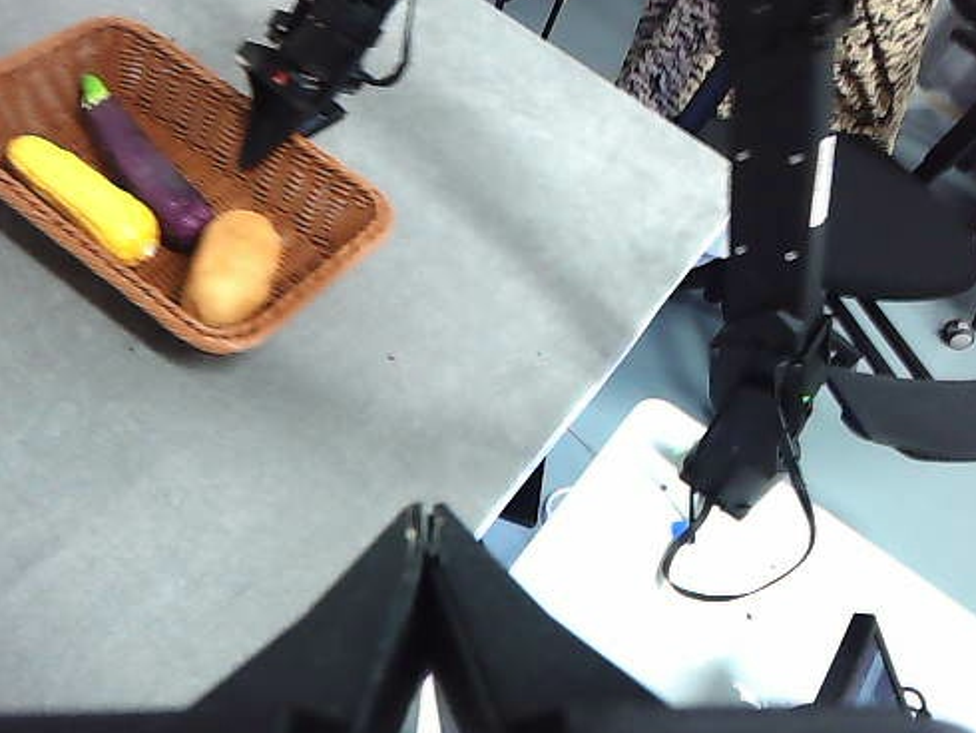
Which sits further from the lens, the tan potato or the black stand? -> the tan potato
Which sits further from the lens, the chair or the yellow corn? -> the chair
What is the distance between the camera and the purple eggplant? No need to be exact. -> about 25 inches
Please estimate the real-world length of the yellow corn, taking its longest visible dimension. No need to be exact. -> about 5 inches
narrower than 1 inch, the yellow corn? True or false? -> false
